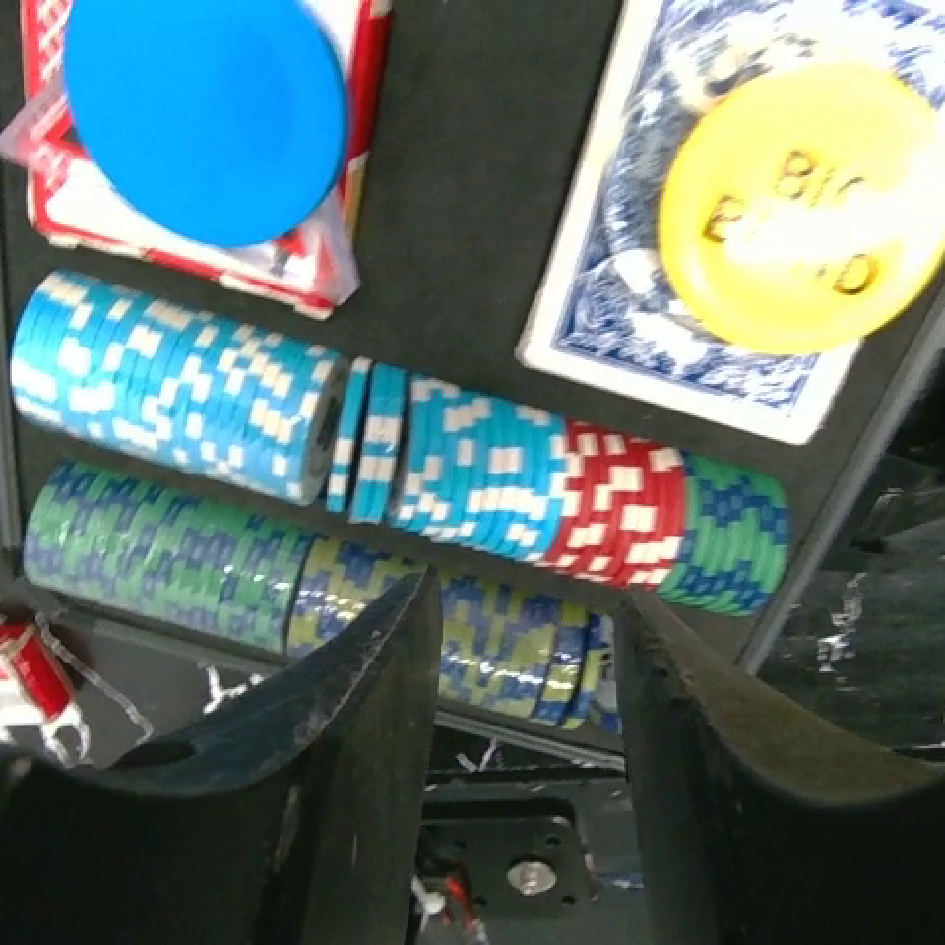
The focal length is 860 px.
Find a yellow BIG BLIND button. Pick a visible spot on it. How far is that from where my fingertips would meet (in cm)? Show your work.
Where the fingertips would meet: at (522, 582), depth ≈ 14.9 cm
Yellow BIG BLIND button: at (814, 182), depth ≈ 14.4 cm
Ahead = object depth - fingertip depth = 14.4 - 14.9 = -0.5 cm
Right of the fingertips ≈ 4.9 cm
Down from the fingertips ≈ -6.8 cm
Distance = sqrt(ahead^2 + right^2 + down^2) = sqrt((-0.5)^2 + 4.9^2 + (-6.8)^2) = 8.4 cm
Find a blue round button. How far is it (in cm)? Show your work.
Location: (205, 89)
Edges: (75, 123), (347, 123)
Size in pixels = 347 - 75 = 272 px
Real size ≈ 4.9 cm
Distance from the camera = focal length * real size / size in pixels = 860 * 4.9 / 272 = 15.5 cm
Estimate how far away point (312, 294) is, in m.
0.173
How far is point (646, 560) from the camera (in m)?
0.196
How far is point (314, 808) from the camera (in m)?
0.070
